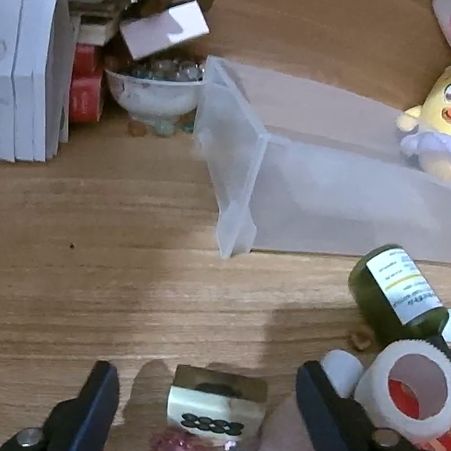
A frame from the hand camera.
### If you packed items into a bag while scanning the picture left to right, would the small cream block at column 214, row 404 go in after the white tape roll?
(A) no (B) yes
(A)

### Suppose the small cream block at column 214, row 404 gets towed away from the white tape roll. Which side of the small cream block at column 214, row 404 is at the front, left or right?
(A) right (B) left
(B)

